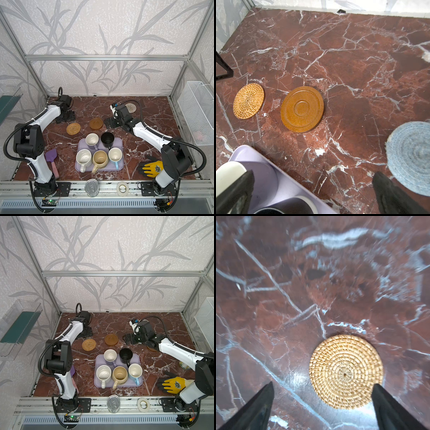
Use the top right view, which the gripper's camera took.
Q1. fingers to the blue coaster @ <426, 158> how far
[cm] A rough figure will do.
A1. Around 21 cm to the blue coaster @ <426, 158>.

